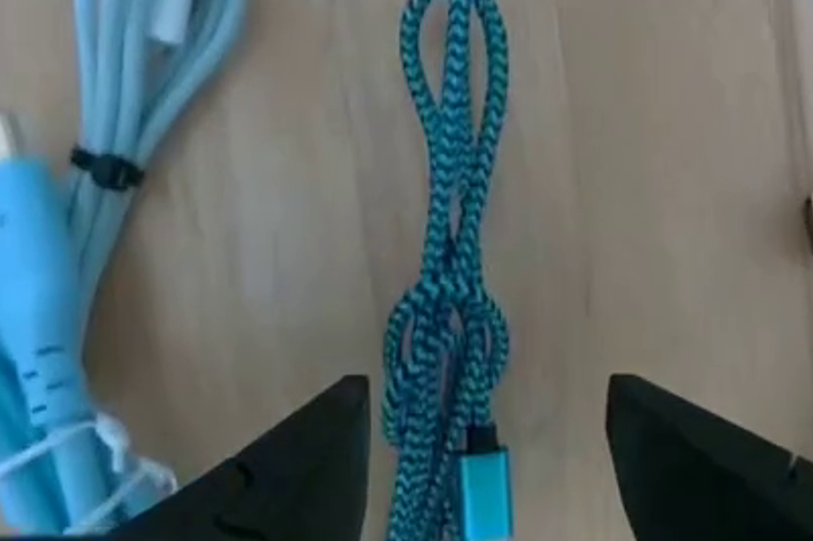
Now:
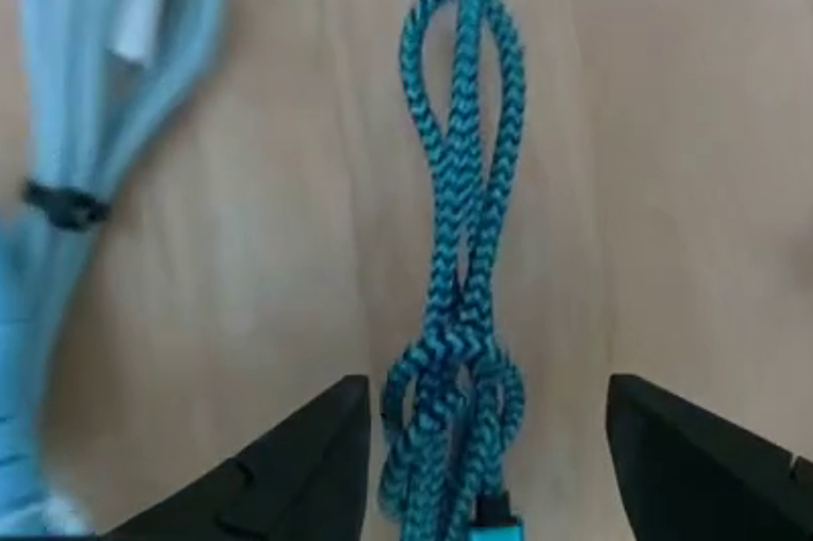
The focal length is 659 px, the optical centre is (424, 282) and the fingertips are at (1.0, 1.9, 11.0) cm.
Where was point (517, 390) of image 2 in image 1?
[502, 331]
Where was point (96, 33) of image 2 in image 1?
[136, 20]
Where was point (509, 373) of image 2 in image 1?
[495, 315]
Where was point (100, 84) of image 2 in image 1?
[138, 64]
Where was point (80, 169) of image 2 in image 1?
[121, 138]
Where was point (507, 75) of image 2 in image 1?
[492, 55]
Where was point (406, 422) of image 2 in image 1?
[404, 356]
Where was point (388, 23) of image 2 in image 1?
[389, 11]
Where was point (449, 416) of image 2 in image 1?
[442, 351]
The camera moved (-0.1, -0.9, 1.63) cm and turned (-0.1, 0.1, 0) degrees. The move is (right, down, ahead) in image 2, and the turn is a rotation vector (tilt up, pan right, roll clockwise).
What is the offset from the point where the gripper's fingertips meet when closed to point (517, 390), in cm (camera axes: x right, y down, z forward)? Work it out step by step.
In image 1: (502, 331)
Lens distortion: small
Corrected for the turn = (502, 331) rotated by (0.1, -0.1, 0) degrees = (501, 330)
Disparity in y = 330 - 390 = -60 px
Pixels from centre = 330 - 282 = 48 px
Depth = (focal length · move down - pixels from centre · move ahead) / disparity = (659 · (-0.9) - 48 · 1.63) / (-60) = (-593.1 - 78.24) / (-60) = -671.34 / (-60) = 11.2 cm
Right of the camera = (x - centre x) · depth / focal length = (517 - 424) · 11.2 / 659 = 1.6 cm
Down from the camera = (y - centre y) · depth / focal length = (390 - 282) · 11.2 / 659 = 1.8 cm
From the fingertips = (right, down, depth) - fingertips = (1.6, 1.8, 11.2) - (1.0, 1.9, 11.0) = (0.6, -0.1, 0.2) cm
Between the fingers? yes
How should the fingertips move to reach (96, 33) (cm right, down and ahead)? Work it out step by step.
In image 1: (136, 20)
Lens distortion: small
Corrected for the turn = (136, 20) rotated by (0.1, -0.1, 0) degrees = (134, 18)
Disparity in x = 134 - 96 = 38 px
Pixels from centre = 134 - 424 = -290 px
Depth = (focal length · move right - pixels from centre · move ahead) / disparity = (659 · (-0.1) - (-290) · 1.63) / 38 = (-65.9 - (-472.7)) / 38 = 406.8 / 38 = 10.7 cm
Right of the camera = (x - centre x) · depth / focal length = (96 - 424) · 10.7 / 659 = -5.3 cm
Down from the camera = (y - centre y) · depth / focal length = (33 - 282) · 10.7 / 659 = -4.0 cm
From the fingertips = (right, down, depth) - fingertips = (-5.3, -4.0, 10.7) - (1.0, 1.9, 11.0) = (-6.3, -5.9, -0.3) cm
Between the fingers? no
